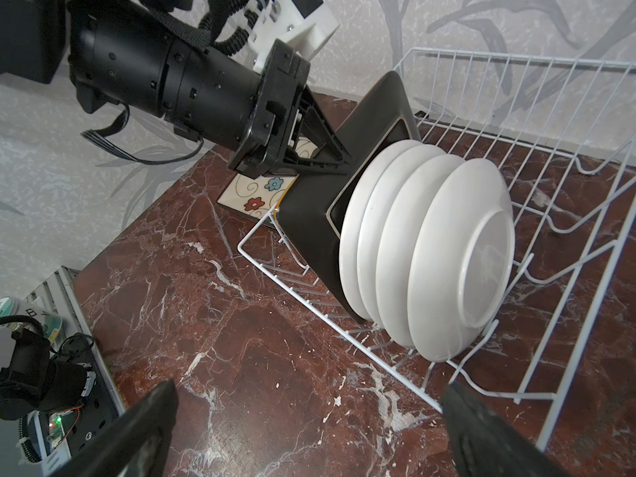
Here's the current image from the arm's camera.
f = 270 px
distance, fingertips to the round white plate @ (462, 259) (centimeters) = 19.7
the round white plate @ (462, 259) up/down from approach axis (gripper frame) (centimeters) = down by 3.0
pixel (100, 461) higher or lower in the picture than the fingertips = lower
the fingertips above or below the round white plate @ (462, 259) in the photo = below
